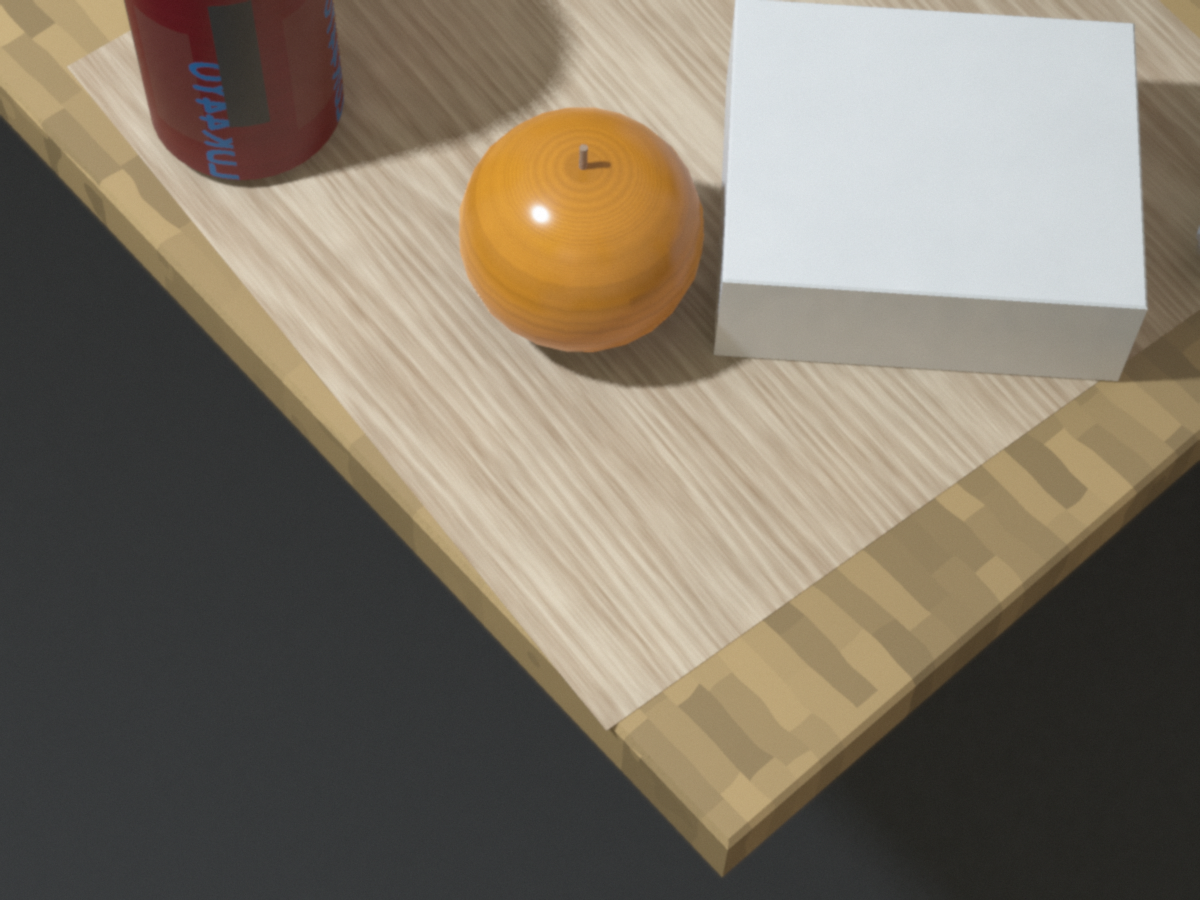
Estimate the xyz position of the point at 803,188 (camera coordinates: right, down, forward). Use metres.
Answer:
(0.064, -0.083, 0.803)

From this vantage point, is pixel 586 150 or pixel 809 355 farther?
pixel 809 355

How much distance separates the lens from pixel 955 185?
80.4 cm

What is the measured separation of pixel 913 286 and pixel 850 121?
64mm

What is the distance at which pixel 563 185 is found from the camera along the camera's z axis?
0.773m

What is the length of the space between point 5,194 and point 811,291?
966 millimetres

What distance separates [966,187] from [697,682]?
0.179 meters

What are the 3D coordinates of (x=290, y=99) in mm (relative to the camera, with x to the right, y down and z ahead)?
(-100, -113, 819)

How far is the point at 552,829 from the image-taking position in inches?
56.92

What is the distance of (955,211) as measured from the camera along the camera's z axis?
800 mm

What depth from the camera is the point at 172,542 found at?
152.4 cm

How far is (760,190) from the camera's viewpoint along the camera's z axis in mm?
802

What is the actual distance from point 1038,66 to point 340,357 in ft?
0.806

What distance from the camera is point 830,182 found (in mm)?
804

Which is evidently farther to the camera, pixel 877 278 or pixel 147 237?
pixel 147 237

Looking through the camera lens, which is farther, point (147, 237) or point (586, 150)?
point (147, 237)

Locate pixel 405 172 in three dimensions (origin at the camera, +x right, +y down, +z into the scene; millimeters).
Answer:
(-66, -94, 858)

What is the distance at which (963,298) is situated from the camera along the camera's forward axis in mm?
787

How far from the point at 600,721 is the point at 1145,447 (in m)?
0.199

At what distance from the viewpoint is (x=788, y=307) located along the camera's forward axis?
0.798 metres

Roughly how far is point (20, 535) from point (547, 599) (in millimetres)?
809
